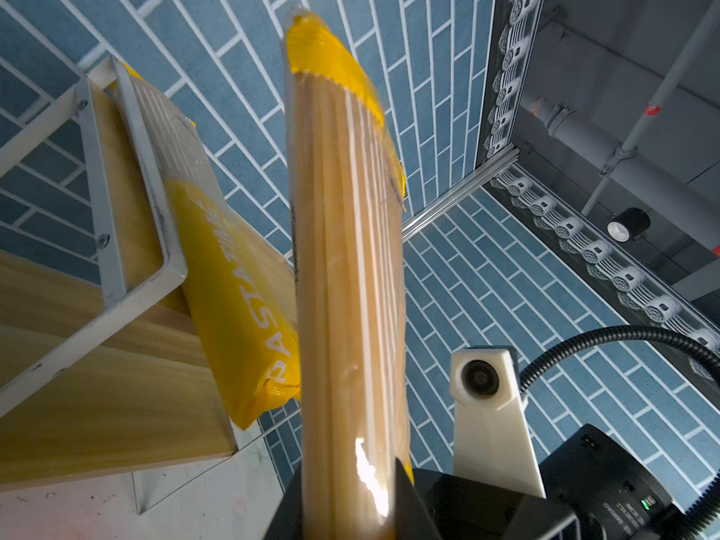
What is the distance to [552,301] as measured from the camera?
0.70 metres

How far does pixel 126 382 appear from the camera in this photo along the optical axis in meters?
0.30

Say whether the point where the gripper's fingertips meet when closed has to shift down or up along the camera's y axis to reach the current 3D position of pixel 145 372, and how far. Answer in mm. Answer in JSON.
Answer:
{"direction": "down", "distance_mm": 50}

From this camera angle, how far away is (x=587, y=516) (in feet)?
0.58

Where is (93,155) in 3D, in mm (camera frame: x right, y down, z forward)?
(-159, -63, 180)

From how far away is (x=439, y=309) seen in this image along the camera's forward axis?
2.542ft

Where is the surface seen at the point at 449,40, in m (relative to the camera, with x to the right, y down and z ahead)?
(0.145, -0.349, 0.534)

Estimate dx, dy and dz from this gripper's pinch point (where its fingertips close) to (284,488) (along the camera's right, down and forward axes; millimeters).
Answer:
(-186, 454, 624)

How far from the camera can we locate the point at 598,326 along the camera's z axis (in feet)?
2.16

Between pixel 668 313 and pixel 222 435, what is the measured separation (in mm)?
848

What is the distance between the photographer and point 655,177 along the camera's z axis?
179.0cm

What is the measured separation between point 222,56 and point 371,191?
0.41 meters

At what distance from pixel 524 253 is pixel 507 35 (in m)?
0.42

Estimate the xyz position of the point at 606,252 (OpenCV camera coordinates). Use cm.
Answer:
(55.1, -3.3, 70.7)

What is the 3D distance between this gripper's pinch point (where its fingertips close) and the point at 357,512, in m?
0.04

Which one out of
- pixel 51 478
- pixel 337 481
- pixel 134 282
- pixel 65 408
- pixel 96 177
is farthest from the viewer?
pixel 65 408

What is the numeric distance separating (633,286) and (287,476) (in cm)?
89.0

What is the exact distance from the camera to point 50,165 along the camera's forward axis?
0.35 meters

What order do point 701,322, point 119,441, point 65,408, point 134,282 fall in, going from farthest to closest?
point 701,322
point 119,441
point 65,408
point 134,282

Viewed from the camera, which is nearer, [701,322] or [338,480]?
[338,480]

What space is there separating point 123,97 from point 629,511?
38.8 centimetres

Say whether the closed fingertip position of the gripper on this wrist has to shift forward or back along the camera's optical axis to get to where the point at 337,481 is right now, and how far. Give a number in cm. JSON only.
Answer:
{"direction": "back", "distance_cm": 3.6}

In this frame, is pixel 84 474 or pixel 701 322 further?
pixel 701 322

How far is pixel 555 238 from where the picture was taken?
752 mm

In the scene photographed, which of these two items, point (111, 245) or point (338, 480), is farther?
point (111, 245)

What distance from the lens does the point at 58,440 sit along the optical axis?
0.22 metres

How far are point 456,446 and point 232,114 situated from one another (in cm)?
45.3
